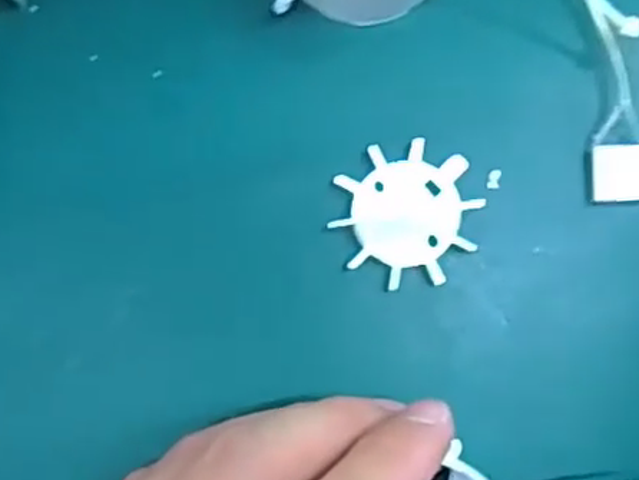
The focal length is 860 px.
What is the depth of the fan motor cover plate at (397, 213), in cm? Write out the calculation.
Endpoints: (349, 207), (484, 206)
Real size ≈ 3.8 cm
Apparent size = √((484 - 349)² + (207 - 206)²) = 135 px
Distance from the camera = focal length × real size / apparent size = 860 × 3.8 / 135 = 24.2 cm
